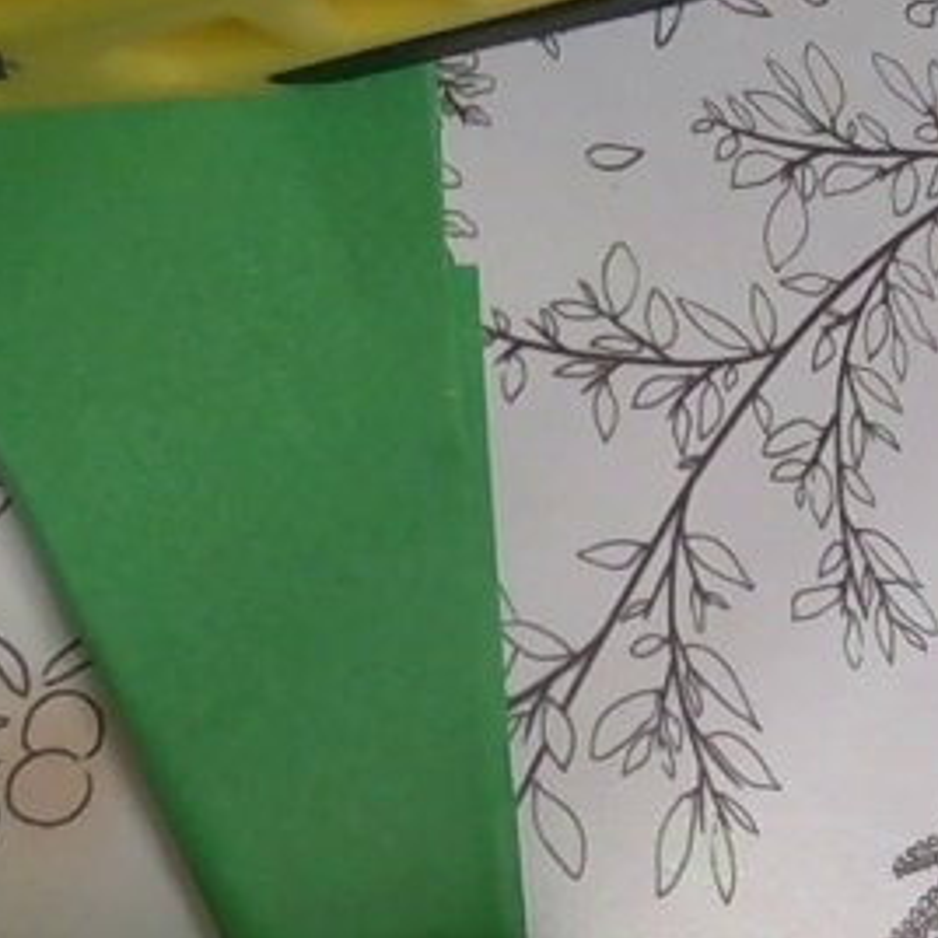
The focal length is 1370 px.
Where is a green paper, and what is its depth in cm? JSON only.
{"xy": [194, 313], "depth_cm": 9.5}
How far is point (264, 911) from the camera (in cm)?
8.9
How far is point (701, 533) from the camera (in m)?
0.11
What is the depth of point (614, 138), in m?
0.12
